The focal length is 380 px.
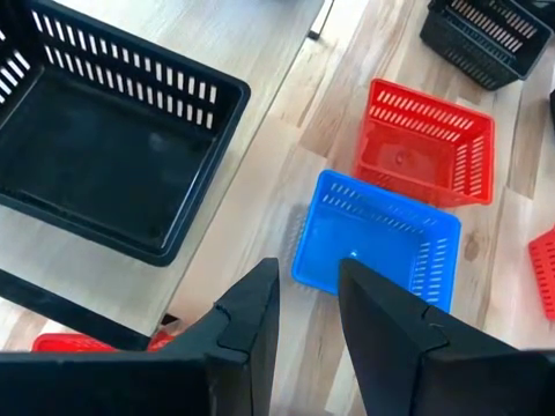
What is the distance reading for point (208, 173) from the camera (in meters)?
0.198

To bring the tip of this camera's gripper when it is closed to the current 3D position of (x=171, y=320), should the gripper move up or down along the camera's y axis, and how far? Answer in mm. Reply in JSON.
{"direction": "down", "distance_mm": 87}

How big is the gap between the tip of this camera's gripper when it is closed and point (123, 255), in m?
0.155

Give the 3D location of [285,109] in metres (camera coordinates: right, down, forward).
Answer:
(0.009, -0.119, 0.452)

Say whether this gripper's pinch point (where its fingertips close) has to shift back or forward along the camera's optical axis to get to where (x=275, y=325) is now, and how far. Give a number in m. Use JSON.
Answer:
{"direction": "back", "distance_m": 0.022}

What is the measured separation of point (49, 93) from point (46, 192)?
71 millimetres

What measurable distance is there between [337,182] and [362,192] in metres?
0.029

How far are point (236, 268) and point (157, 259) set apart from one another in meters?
0.210

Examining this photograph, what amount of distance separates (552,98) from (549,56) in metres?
0.090

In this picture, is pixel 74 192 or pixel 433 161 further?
pixel 433 161

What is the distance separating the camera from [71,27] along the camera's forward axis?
0.712ft

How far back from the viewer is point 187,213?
18.8 cm

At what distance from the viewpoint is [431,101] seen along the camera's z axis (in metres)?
0.429

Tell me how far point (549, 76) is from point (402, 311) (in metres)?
0.657

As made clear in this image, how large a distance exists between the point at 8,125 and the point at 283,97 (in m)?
0.295

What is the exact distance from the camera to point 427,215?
0.386 m

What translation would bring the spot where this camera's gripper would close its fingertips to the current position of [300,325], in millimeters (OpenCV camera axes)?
(12, 98, 267)

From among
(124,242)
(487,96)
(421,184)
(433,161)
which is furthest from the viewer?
(487,96)

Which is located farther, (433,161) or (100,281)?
(433,161)

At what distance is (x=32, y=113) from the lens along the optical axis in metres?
0.241

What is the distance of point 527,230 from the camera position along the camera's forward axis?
1.517 ft

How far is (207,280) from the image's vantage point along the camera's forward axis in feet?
1.224

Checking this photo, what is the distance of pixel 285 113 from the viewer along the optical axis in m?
0.450

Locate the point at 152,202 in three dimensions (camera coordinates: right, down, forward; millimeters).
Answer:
(-78, -3, 234)

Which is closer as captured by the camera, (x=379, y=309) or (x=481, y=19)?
(x=379, y=309)

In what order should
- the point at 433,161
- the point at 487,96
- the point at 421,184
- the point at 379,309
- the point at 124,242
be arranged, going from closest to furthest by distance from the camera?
the point at 379,309
the point at 124,242
the point at 421,184
the point at 433,161
the point at 487,96

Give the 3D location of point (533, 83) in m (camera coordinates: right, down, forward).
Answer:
(0.378, -0.183, 0.546)
